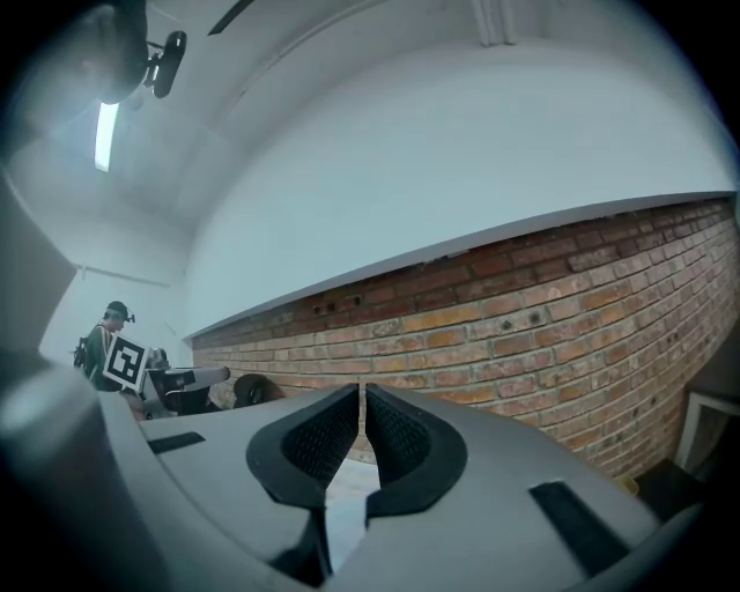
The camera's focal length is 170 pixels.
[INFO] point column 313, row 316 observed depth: 71 cm
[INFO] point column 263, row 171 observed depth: 93 cm
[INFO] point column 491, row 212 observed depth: 34 cm
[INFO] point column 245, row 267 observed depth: 78 cm
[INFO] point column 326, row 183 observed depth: 60 cm
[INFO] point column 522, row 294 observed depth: 40 cm
